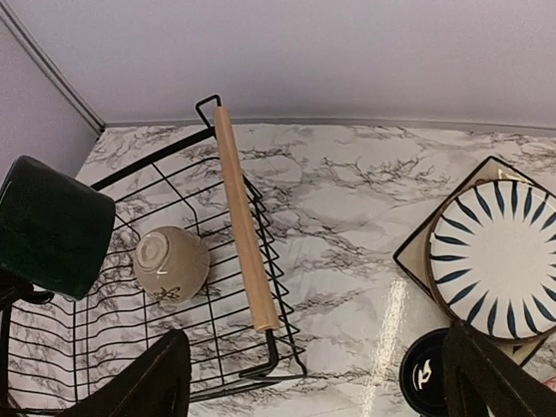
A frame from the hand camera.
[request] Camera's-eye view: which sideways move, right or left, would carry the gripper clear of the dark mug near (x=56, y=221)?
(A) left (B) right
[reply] (B) right
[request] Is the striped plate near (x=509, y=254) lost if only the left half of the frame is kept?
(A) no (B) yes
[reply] (B) yes
